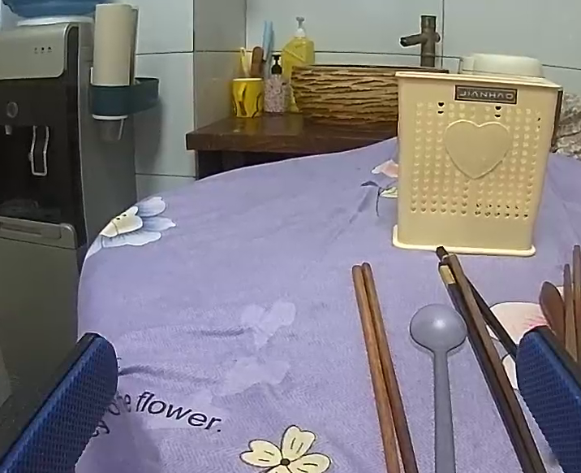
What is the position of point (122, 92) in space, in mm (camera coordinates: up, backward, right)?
(281, -927, -340)

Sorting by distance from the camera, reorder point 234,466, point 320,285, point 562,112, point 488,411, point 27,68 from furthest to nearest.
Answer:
point 562,112 → point 27,68 → point 320,285 → point 488,411 → point 234,466

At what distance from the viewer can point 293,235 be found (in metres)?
0.47

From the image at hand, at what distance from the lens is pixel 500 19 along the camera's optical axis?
4.122 ft

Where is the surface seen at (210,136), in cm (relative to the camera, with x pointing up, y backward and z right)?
(21.7, -106.6, -17.6)

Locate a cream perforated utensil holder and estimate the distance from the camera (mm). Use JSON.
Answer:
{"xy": [469, 167], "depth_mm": 397}

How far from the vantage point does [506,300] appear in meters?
0.34

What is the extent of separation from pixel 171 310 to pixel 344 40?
48.46 inches

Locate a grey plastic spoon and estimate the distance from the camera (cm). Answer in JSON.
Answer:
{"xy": [441, 394], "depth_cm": 24.9}

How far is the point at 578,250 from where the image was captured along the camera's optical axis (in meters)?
0.41

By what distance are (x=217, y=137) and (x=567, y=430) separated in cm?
103.7

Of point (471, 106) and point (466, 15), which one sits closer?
point (471, 106)

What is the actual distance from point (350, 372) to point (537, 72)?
0.86m

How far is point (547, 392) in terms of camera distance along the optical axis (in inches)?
3.60

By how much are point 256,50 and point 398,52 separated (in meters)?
0.42

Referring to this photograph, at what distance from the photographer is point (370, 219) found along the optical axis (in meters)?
0.51

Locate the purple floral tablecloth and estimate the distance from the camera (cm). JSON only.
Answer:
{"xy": [234, 297], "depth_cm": 35.9}

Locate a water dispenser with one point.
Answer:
(31, 134)

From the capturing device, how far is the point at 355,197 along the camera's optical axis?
0.58 m

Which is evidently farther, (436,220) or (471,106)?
(436,220)

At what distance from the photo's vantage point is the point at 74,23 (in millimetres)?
841
